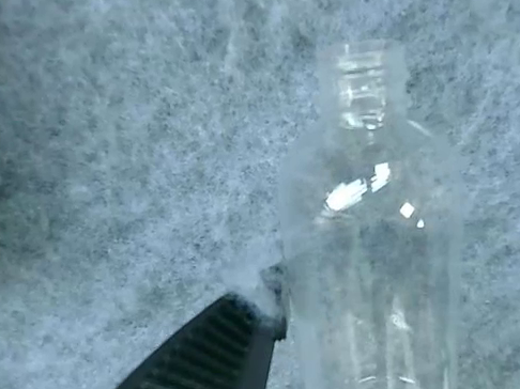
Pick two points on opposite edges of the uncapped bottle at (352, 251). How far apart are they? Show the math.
Actual size: about 4.9 cm
Edge pixels: (283, 251), (459, 251)
Apparent size = 459 - 283 = 176 px
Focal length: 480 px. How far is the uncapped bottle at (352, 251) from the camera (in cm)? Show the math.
Depth = focal length * actual size / apparent size = 480 * 4.9 / 176 = 13.4 cm
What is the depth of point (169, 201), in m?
0.13
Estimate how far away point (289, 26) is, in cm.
11.1
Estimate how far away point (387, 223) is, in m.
0.12
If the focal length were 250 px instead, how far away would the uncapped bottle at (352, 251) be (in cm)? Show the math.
Depth = focal length * actual size / apparent size = 250 * 4.9 / 176 = 7.0 cm
